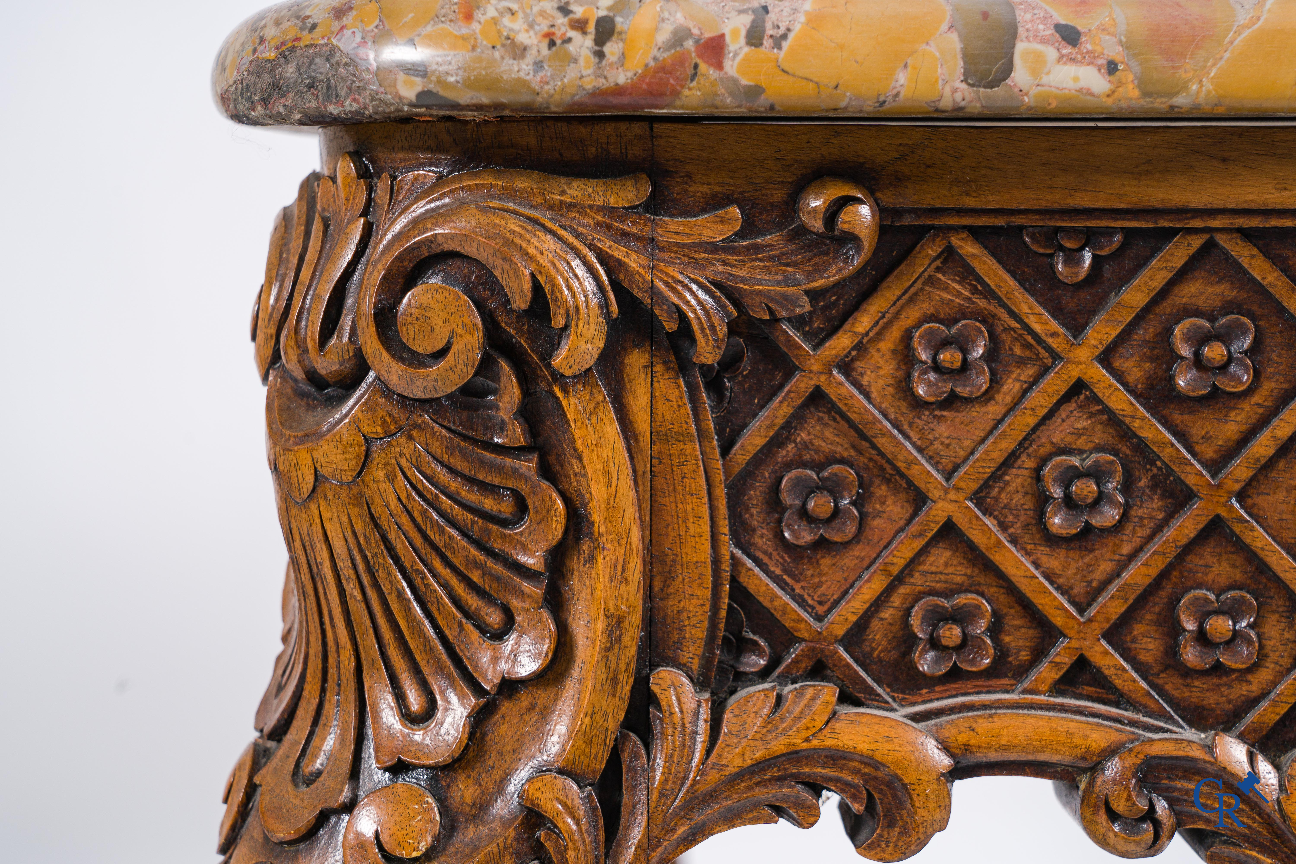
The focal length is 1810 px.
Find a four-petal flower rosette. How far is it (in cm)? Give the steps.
Position in the image: (1082, 492)
Endpoints: (1045, 520), (1120, 465)
Size in pixels = √((1120 − 1045)² + (520 − 465)²) = 93 px
Real size ≈ 2.3 cm
Distance = focal length × real size ÷ size in pixels = 1810 × 2.3 ÷ 93 = 44.8 cm
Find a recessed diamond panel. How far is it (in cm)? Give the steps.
Position in the image: (953, 410)
Endpoints: (927, 459), (966, 262)
Size in pixels = √((966 − 927)² + (459 − 262)²) = 201 px
Real size ≈ 5.0 cm
Distance = focal length × real size ÷ size in pixels = 1810 × 5.0 ÷ 201 = 45.0 cm
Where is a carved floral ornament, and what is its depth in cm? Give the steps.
Position in the image: (1073, 248)
Endpoints: (1030, 248), (1120, 246)
Size in pixels = √((1120 − 1030)² + (248 − 246)²) = 90 px
Real size ≈ 2.2 cm
Distance = focal length × real size ÷ size in pixels = 1810 × 2.2 ÷ 90 = 44.2 cm
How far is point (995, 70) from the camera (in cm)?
39.9
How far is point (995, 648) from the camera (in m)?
0.46
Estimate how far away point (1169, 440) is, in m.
0.45
